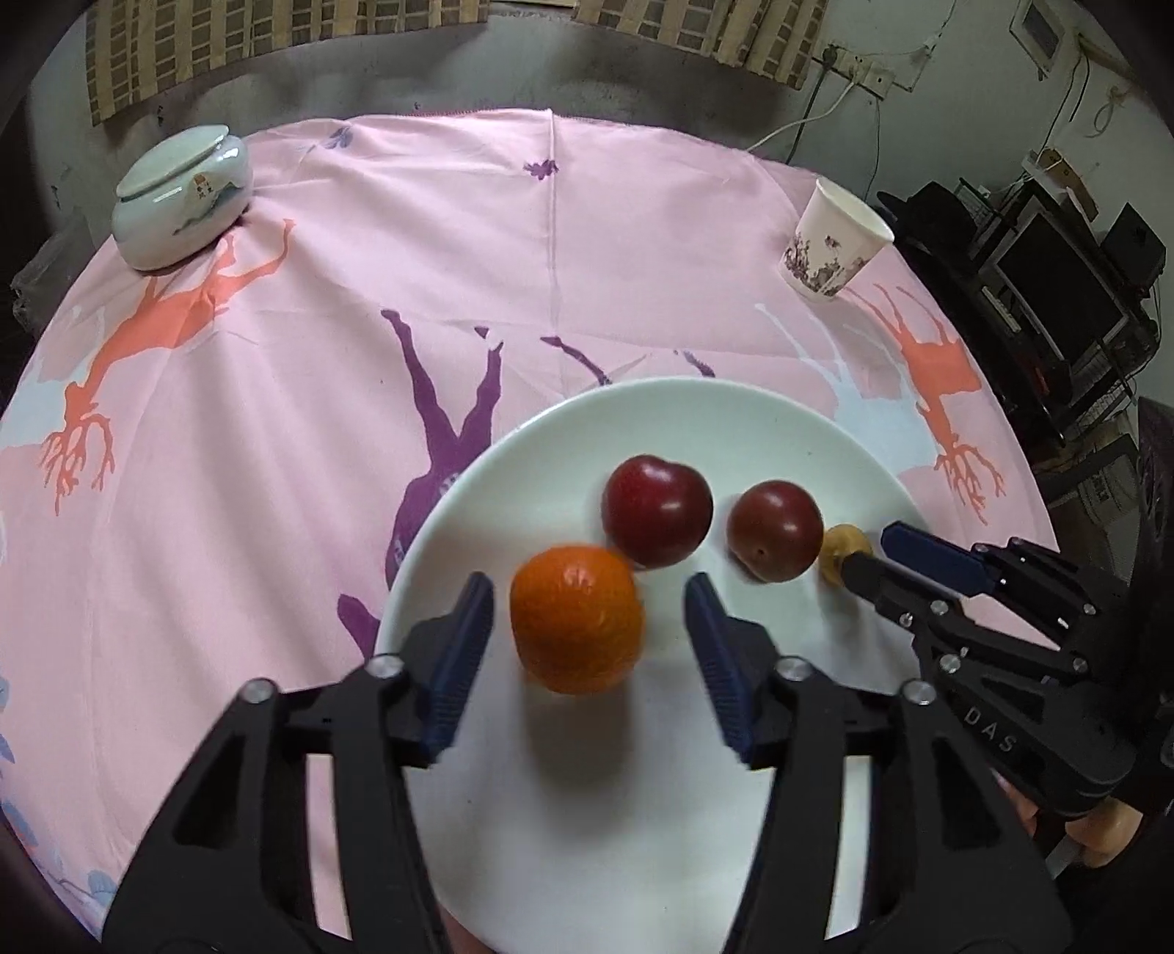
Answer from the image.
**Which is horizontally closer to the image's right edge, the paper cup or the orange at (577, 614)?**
the paper cup

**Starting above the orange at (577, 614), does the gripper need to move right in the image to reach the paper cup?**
yes

